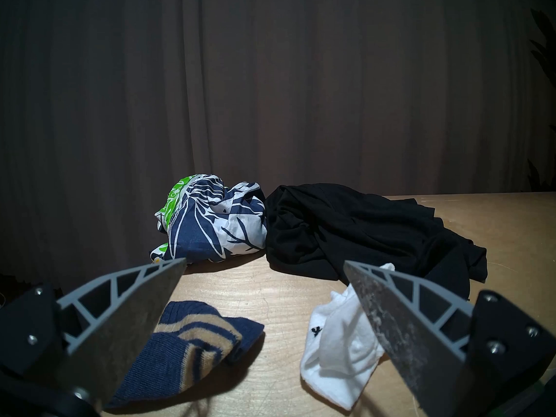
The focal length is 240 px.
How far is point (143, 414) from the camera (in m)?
0.121
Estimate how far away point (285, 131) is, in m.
1.012
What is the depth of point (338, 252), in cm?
26.3
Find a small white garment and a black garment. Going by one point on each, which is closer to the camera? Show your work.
Small white garment: pixel (343, 352), depth ≈ 14.2 cm
Black garment: pixel (319, 225), depth ≈ 29.7 cm
Compare the depths: 14.2 < 29.7
Answer: small white garment
